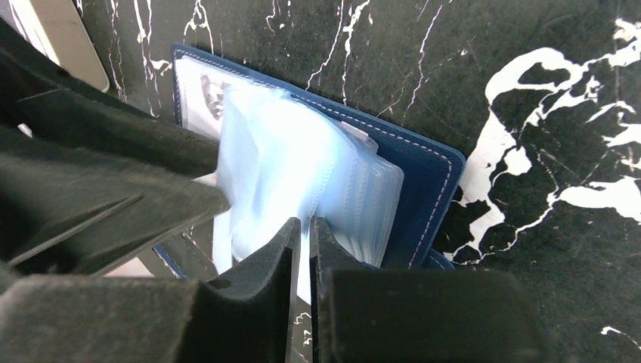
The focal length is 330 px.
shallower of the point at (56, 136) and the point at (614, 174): The point at (614, 174)
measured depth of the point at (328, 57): 12.5 cm
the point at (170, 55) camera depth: 19.0 cm
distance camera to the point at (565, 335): 10.6 cm
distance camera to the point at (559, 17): 8.0 cm
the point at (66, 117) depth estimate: 14.3 cm
